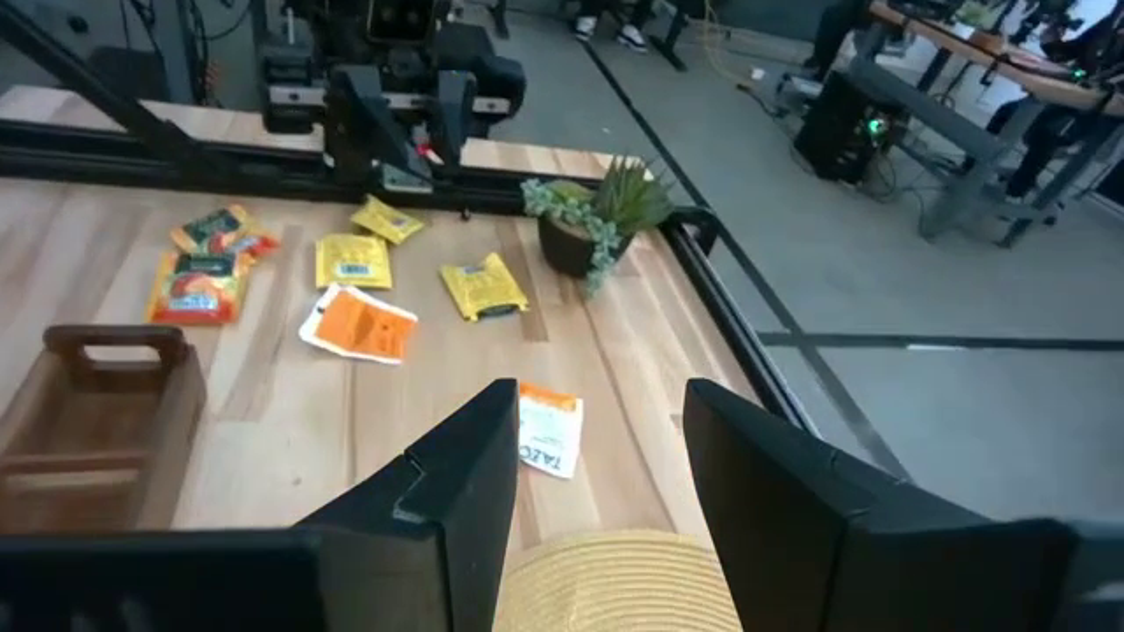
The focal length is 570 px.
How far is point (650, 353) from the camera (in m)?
0.531
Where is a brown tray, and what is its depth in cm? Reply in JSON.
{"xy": [99, 420], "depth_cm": 35.8}
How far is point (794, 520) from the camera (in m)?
0.069
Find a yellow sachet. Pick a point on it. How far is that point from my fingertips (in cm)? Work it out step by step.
Where the fingertips would meet: at (614, 408), depth ~ 10.9 cm
Yellow sachet: at (482, 283), depth ~ 54.1 cm
Forward = object depth - fingertip depth = 54.1 - 10.9 = 43.2 cm
Right of the fingertips ~ -8.3 cm
Down from the fingertips ~ -4.5 cm
Total distance = sqrt(forward**2 + right**2 + down**2) = sqrt(43.2**2 + (-8.3)**2 + (-4.5)**2) = 44.2 cm
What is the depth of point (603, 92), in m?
3.407
